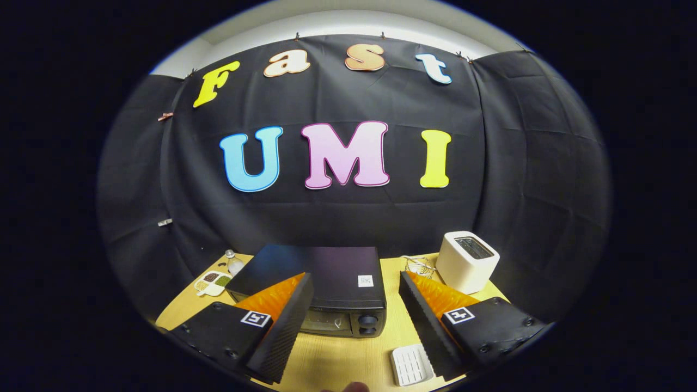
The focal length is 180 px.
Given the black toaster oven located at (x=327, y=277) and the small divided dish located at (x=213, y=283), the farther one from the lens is the small divided dish.
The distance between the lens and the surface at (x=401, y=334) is 31 cm.
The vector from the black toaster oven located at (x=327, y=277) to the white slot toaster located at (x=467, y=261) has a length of 34 cm.
